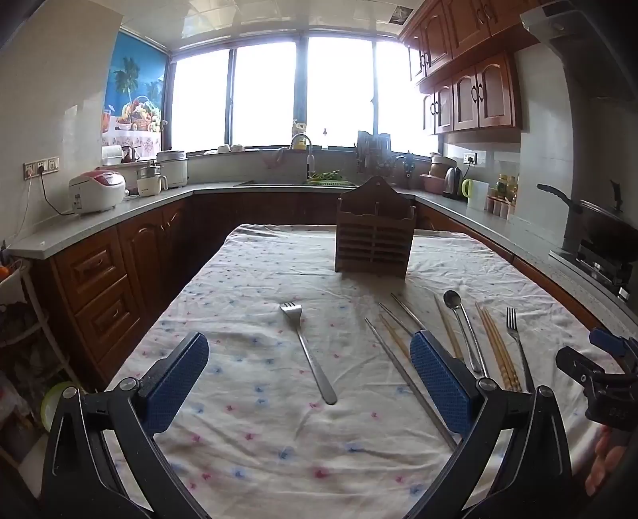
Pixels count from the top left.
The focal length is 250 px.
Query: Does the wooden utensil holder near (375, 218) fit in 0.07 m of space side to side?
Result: no
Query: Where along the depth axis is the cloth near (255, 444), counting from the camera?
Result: 0.160 m
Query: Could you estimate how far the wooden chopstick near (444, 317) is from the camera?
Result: 0.326 m
